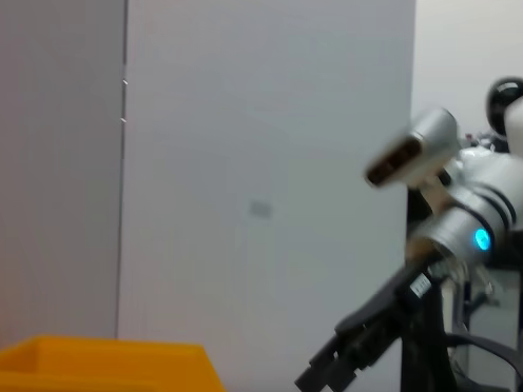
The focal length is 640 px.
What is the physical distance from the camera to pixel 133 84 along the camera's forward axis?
0.918m

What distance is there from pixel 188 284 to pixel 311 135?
271mm

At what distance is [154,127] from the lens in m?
0.914

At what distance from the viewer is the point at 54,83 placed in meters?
0.750

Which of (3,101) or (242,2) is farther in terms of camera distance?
(242,2)

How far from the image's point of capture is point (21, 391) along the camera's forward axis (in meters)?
0.576

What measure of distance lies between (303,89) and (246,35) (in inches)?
4.38

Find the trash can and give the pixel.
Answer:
(99, 379)

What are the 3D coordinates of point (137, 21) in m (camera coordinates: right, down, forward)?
(-0.173, -0.245, 0.918)

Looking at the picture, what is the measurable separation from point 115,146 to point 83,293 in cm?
20.2

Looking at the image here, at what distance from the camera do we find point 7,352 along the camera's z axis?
2.102ft

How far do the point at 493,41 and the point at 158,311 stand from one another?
2.180m

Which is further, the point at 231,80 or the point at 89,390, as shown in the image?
the point at 231,80

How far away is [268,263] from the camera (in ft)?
2.919

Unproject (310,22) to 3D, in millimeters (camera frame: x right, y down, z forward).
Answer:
(67, -237, 883)

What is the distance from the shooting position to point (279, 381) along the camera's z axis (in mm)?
886

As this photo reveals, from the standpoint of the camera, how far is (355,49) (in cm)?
87.4

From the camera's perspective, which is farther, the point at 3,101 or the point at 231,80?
the point at 231,80
